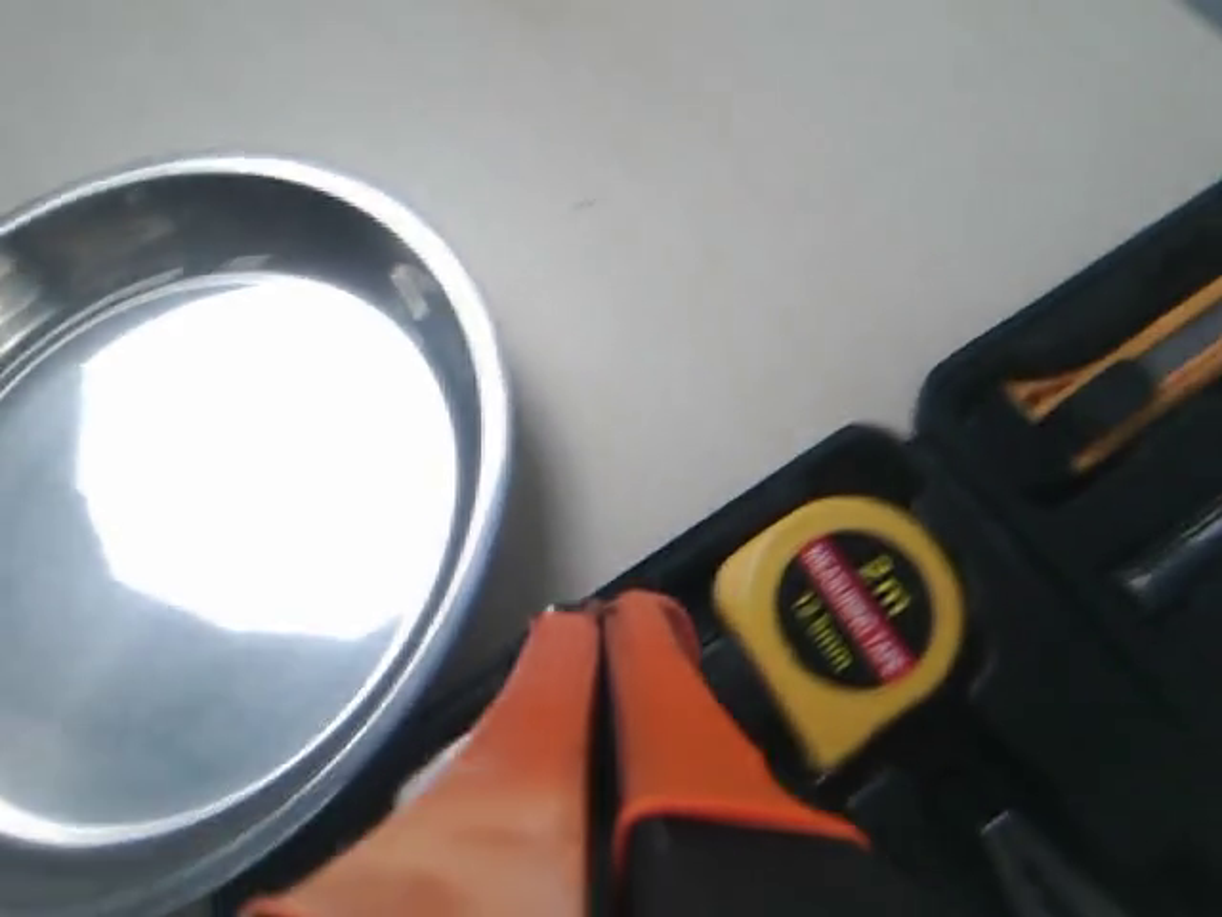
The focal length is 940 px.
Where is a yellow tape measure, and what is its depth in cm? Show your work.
Location: (850, 612)
Edge pixels: (788, 514), (908, 708)
Size in pixels = √((908 - 788)² + (708 - 514)²) = 228 px
Real size ≈ 5.7 cm
Depth = focal length × real size / size in pixels = 940 × 5.7 / 228 = 23.5 cm
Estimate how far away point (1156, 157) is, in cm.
32.8
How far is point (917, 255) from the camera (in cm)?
32.4
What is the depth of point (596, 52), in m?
0.380
